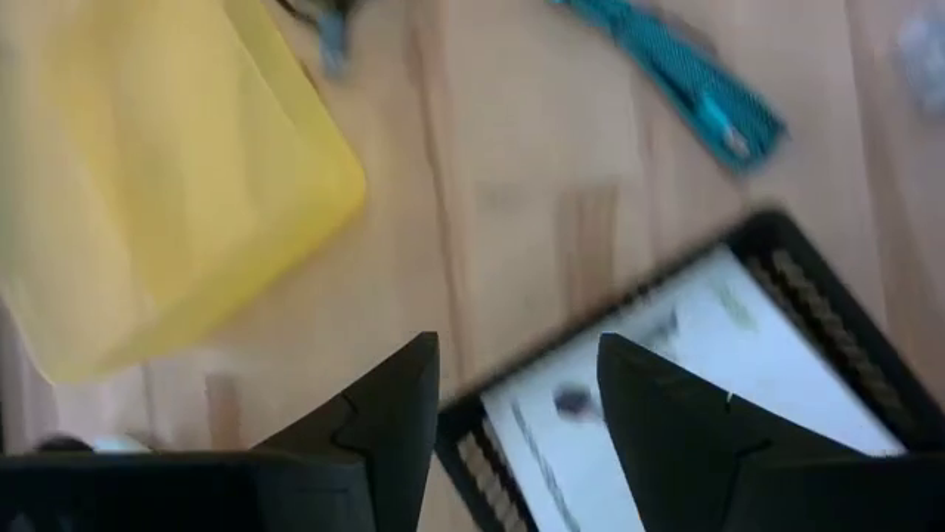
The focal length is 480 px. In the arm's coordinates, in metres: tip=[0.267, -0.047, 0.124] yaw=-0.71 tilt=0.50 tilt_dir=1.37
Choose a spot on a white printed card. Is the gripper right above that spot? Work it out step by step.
White printed card: pixel (753, 348)
Spot straight below the gripper: (557, 336)
Offset right in the image ~ 0.067 m
Offset up in the image ~ -0.003 m
Image right, in the arm's axes = (cos(yaw), sin(yaw)) = (cos(-0.71), sin(-0.71)) = (0.758, -0.652)
Image up, in the arm's axes = (-sin(yaw), cos(yaw)) = (0.652, 0.758)
Move = offset right * image right + offset up * image up = 0.067 * (0.758, -0.652) + (-0.003) * (0.652, 0.758) = (0.049, -0.046) m
Target = tip + move = (0.267, -0.047) + (0.049, -0.046) = (0.316, -0.093) m
Distance to move = sqrt(0.049**2 + (-0.046)**2) = 0.067 m
Lined up (within 0.02 m)? 0.067 >= 0.02, so no
